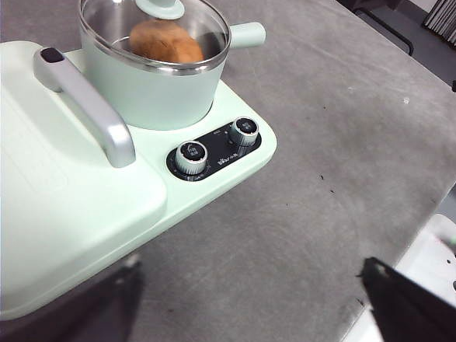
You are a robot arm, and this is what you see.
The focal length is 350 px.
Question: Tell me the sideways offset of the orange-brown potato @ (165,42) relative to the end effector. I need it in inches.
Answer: left 3.7 in

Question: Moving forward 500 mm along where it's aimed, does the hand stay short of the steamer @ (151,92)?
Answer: no

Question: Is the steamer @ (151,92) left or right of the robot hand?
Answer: left

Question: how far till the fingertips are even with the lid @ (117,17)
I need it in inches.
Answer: 12.6 in

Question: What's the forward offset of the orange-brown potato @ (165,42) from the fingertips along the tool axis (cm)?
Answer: 29.4 cm

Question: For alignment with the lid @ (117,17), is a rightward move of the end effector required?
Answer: no

